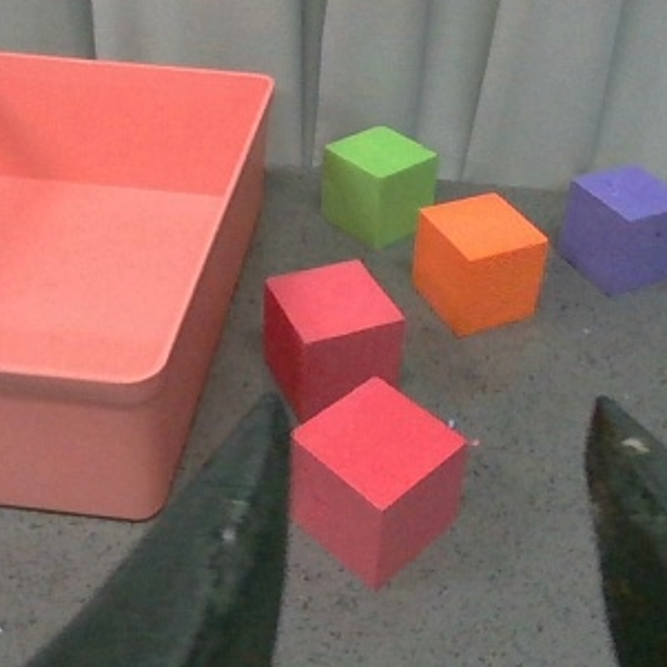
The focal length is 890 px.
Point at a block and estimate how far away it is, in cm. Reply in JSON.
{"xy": [377, 462], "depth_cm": 39.3}
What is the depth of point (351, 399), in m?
0.424
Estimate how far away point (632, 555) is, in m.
0.085
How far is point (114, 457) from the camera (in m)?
0.397
